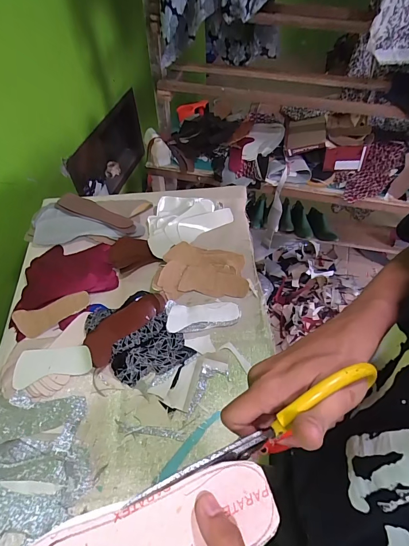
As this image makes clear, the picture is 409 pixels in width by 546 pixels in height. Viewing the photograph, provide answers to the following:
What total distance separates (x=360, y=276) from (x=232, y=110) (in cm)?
105.2

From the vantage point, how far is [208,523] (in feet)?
0.64

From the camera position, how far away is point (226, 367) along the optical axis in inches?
26.96

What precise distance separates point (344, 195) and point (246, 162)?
373 mm

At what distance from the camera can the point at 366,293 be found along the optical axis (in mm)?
342

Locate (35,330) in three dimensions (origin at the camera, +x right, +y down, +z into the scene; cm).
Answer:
(-38.3, 12.9, 73.6)

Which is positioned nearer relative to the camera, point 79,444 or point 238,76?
point 79,444

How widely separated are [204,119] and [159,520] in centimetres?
127.9

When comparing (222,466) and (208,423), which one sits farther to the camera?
(208,423)

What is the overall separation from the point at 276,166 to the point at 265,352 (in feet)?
2.44

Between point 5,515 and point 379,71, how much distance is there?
1535 millimetres

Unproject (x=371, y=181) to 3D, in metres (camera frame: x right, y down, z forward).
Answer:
(0.593, -0.323, 1.155)

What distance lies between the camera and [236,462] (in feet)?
0.73

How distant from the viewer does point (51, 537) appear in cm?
18.9

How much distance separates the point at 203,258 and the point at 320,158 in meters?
0.76

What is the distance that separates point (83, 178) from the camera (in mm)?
1512

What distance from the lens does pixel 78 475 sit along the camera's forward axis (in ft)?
1.84

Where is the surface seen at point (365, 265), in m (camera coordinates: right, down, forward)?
(0.859, -0.041, 1.740)

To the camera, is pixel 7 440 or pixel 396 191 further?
pixel 396 191

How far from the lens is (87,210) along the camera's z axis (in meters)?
0.90

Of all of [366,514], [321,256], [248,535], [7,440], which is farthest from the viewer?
[321,256]

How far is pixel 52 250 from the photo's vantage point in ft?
2.83

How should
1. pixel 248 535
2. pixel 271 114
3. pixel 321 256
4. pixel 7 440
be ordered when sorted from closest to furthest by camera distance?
pixel 248 535 < pixel 7 440 < pixel 271 114 < pixel 321 256
